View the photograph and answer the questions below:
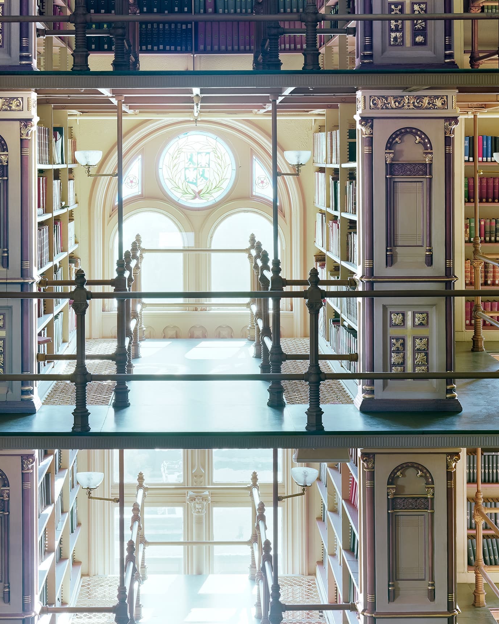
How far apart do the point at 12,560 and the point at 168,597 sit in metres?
4.80

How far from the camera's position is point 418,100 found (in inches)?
219

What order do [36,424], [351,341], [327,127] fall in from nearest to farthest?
[36,424] < [351,341] < [327,127]

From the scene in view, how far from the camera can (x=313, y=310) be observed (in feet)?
16.0

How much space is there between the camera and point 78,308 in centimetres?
482

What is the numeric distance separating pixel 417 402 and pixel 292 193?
213 inches

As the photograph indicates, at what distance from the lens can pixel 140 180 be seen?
10932mm

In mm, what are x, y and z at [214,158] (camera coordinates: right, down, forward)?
(-389, -1685, 10918)

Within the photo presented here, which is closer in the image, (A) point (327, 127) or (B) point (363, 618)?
(B) point (363, 618)

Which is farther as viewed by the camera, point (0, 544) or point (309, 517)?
point (309, 517)

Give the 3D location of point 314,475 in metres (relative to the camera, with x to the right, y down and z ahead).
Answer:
(0.52, 1.32, 8.09)

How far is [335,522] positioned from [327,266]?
7.80 feet

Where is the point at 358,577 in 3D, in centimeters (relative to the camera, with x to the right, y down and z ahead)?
(64, 158, 598)

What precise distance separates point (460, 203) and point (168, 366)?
2.90 metres

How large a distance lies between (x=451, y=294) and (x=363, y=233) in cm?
76

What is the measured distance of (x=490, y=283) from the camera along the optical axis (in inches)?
347

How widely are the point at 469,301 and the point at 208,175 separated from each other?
12.1 feet

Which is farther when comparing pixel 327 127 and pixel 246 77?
pixel 327 127

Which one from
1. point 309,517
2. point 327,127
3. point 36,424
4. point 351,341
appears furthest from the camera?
point 309,517

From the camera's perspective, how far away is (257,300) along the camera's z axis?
8.09m

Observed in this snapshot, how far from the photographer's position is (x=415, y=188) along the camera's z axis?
562 cm

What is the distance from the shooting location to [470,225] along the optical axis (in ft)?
28.2

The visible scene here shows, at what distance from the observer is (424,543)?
5.64 m
